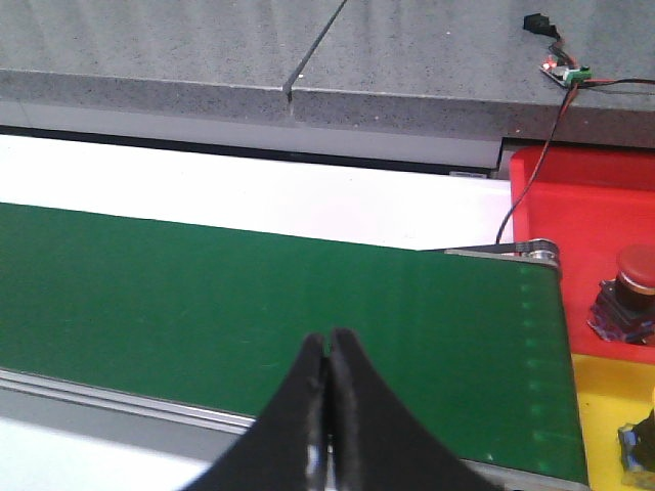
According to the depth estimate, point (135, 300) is thirty-five centimetres from the camera.
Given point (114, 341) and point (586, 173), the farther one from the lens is point (586, 173).
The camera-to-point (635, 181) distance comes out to fifty-one centimetres.
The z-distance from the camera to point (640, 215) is forty-nine centimetres.
